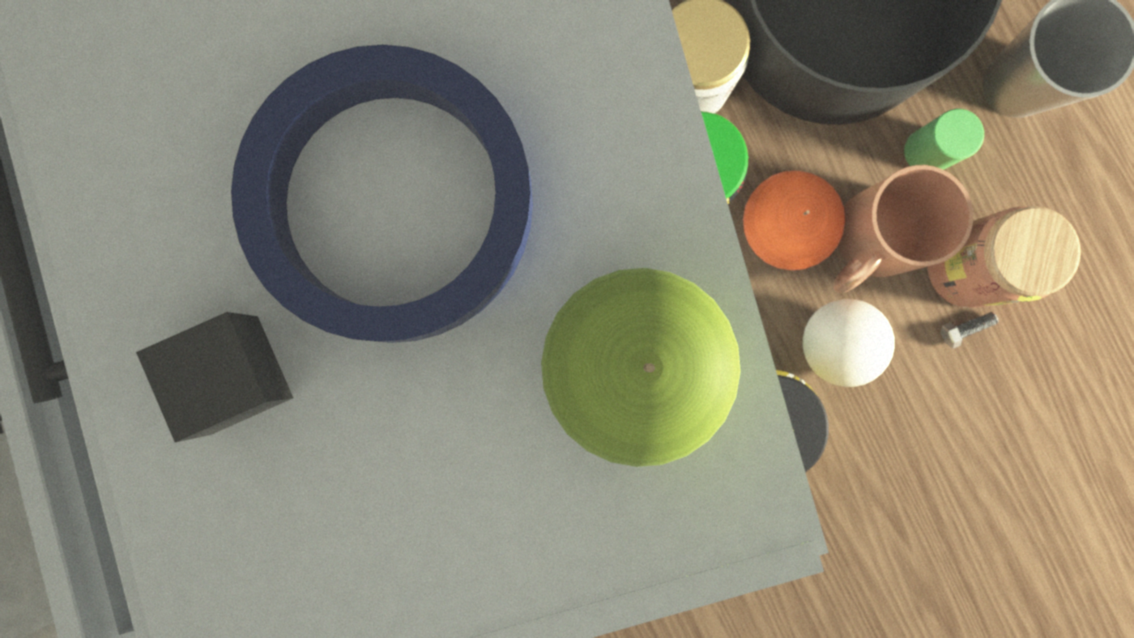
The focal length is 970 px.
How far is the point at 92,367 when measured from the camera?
344mm

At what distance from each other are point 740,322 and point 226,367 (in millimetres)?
175

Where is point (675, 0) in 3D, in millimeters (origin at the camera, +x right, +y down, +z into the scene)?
(96, -280, 853)

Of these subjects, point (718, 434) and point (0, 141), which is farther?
point (0, 141)

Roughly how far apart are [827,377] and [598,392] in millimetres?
546

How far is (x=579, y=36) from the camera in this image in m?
0.349

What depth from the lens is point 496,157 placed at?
1.061 feet

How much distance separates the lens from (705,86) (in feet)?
2.427

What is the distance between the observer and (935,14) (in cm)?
84.9

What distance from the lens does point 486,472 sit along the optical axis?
0.343 meters

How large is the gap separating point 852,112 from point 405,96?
1.800 feet

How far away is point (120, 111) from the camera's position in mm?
348

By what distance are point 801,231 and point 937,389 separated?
199mm

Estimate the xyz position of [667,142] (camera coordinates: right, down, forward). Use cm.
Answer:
(3.6, -6.3, 34.8)

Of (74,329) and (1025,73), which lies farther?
(1025,73)

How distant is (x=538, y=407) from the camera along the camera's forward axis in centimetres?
34.4

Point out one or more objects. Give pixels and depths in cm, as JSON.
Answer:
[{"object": "cube", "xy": [214, 376], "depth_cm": 31.2}, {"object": "ball", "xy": [848, 342], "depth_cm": 77.0}]

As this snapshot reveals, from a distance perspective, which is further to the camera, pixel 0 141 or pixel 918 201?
pixel 918 201
